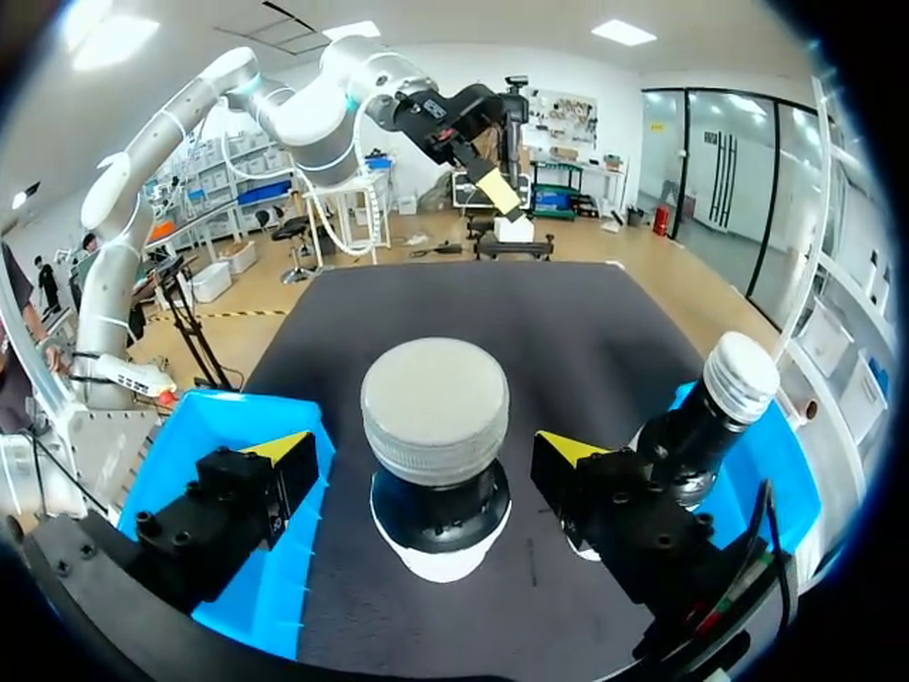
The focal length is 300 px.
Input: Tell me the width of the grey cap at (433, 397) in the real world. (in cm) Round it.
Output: 4
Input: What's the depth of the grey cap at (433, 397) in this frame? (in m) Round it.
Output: 0.07
